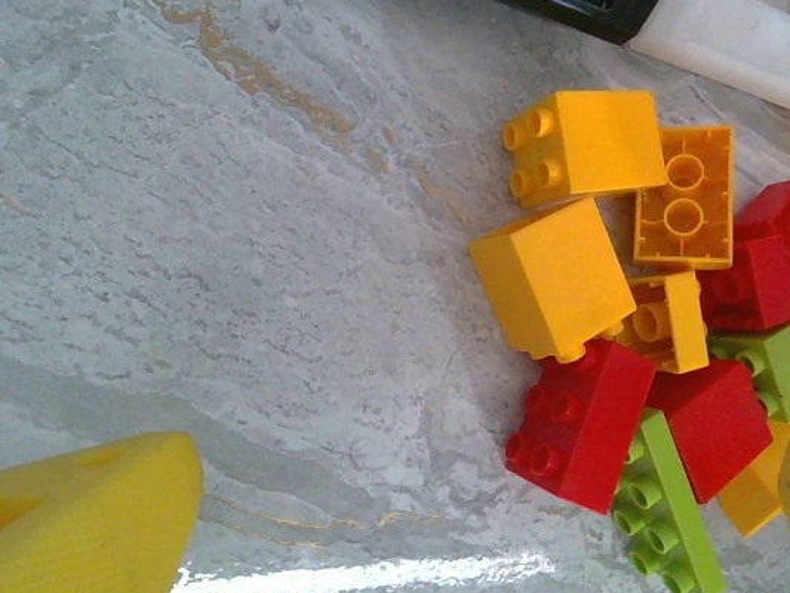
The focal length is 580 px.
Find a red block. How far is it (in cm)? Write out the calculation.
Position in the image: (571, 442)
Edge pixels: (551, 492), (610, 341)
Size in the image = √((610 − 551)² + (492 − 341)²) = 162 px
Physical size ≈ 4.7 cm
Depth = focal length × physical size ÷ size in the image = 580 × 4.7 ÷ 162 = 16.8 cm
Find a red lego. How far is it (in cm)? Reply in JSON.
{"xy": [789, 208], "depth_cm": 22.9}
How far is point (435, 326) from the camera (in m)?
0.18
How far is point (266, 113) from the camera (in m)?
0.17
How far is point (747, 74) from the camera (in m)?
0.21
